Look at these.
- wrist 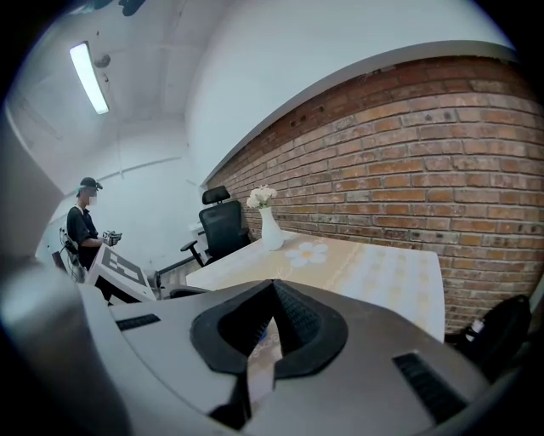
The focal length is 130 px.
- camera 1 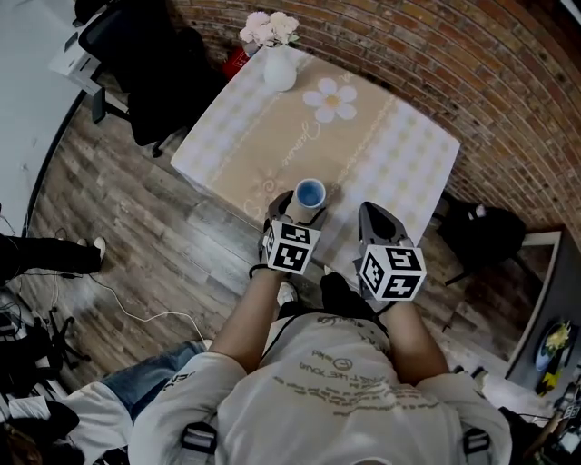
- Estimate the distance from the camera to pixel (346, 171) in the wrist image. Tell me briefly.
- Estimated at 0.552m.
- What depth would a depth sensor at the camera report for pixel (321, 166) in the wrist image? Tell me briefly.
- Close to 0.640m.
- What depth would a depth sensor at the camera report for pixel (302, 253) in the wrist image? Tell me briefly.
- Somewhere near 0.514m.
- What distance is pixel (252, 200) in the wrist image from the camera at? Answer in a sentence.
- I'd estimate 0.558m.
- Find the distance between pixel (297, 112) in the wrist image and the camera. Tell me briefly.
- Depth: 0.617m.
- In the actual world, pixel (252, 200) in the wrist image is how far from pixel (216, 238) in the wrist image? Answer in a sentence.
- They're about 1.087m apart.
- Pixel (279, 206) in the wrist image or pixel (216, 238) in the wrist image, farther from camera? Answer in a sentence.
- Pixel (216, 238) in the wrist image is deeper.
